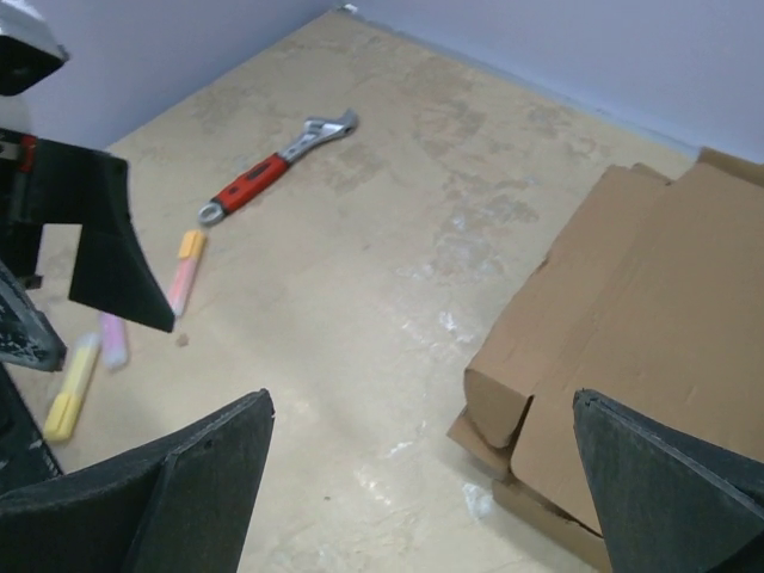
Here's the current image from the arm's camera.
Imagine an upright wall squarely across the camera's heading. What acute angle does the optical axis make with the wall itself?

38°

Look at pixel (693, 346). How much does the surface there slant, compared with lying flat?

3°

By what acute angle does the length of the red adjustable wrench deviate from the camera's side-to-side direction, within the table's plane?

40°

